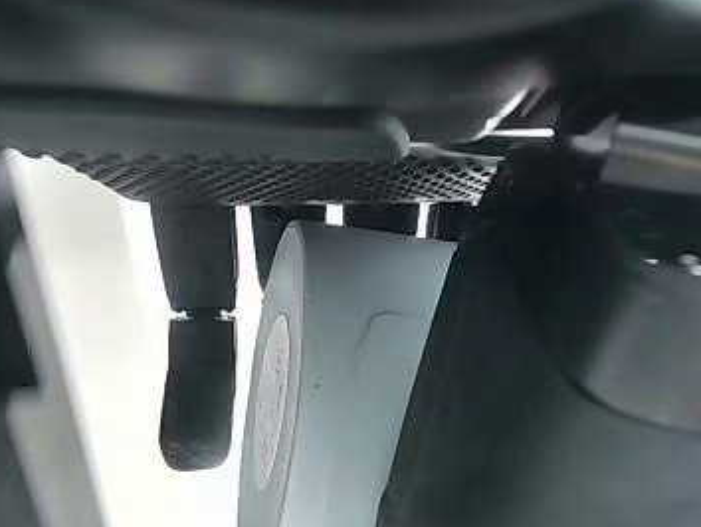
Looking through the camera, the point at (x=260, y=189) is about 93 mm away.
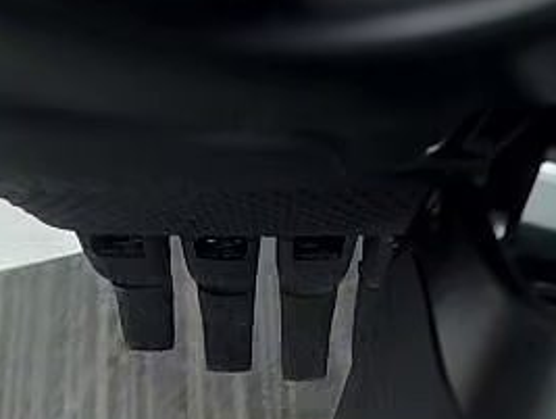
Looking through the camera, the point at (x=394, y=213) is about 79 mm away.
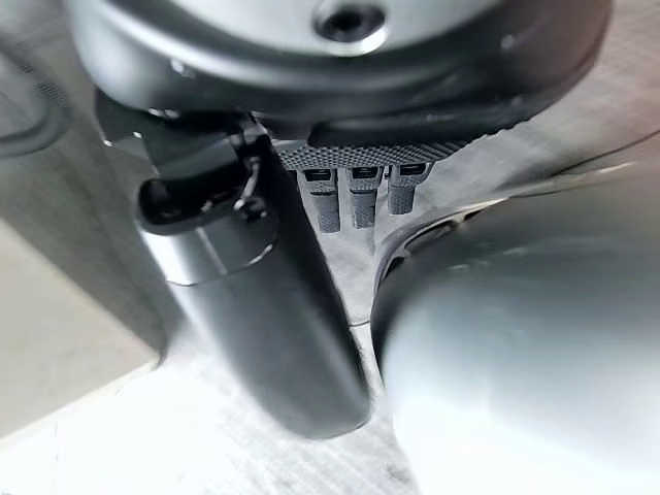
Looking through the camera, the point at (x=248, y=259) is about 61 mm away.
